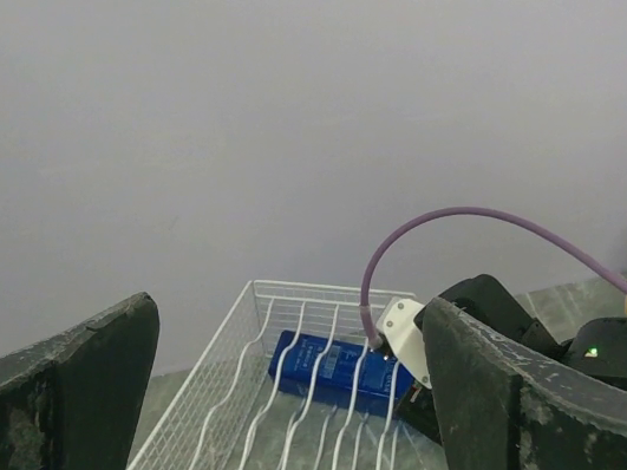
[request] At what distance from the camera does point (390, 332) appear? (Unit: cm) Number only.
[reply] 46.0
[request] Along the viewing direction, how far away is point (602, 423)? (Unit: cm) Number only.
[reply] 6.1
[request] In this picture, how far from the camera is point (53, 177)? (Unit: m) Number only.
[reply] 0.575
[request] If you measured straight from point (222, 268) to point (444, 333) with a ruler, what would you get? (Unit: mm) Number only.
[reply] 563
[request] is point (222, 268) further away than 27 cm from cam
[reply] yes
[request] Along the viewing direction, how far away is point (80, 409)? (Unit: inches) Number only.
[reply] 3.8
